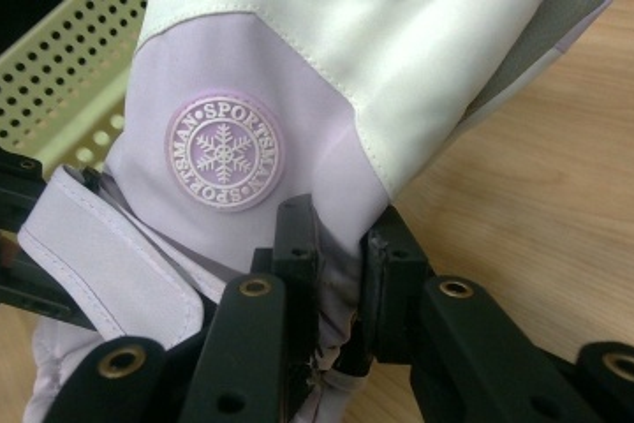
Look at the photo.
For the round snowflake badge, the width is 2.7 cm.
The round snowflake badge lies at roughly 9.0 cm from the camera.
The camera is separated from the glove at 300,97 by 8.9 cm.
